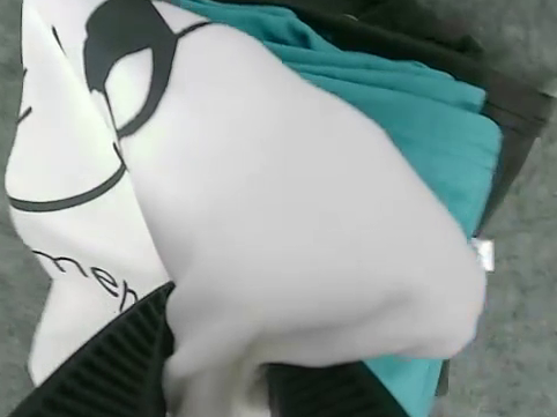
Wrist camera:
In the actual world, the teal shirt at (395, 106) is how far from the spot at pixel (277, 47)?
Approximately 0.048 meters.
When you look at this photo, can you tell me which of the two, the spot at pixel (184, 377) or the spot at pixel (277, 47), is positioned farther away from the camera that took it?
The more distant is the spot at pixel (277, 47).
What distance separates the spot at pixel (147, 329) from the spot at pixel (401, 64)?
It comes to 0.145 meters.
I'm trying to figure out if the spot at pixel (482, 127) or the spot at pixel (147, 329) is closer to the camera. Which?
Pretty sure it's the spot at pixel (147, 329).
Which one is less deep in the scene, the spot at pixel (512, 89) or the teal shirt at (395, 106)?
The teal shirt at (395, 106) is closest.
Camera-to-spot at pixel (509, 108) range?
Somewhere near 0.223 meters.
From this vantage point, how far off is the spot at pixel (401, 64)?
I'd say 0.202 meters.
